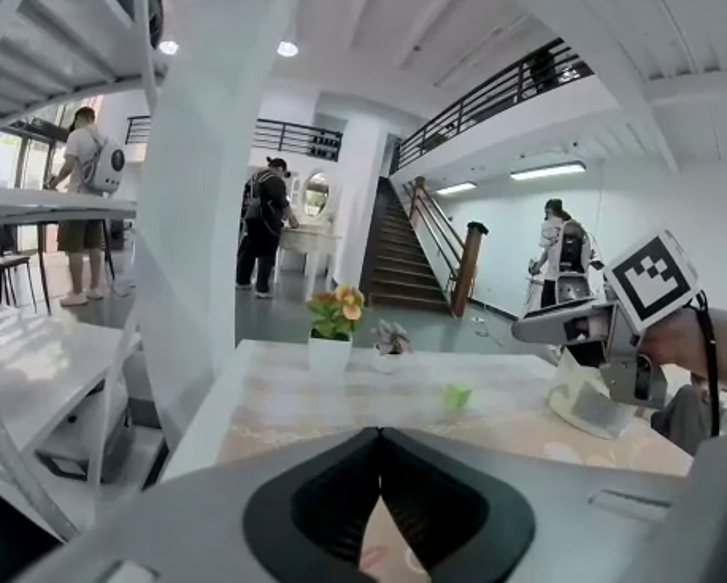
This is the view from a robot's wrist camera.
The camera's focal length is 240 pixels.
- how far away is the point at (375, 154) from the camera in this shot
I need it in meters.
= 2.43
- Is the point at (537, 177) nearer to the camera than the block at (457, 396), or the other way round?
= block at (457, 396)
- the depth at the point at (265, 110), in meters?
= 4.77
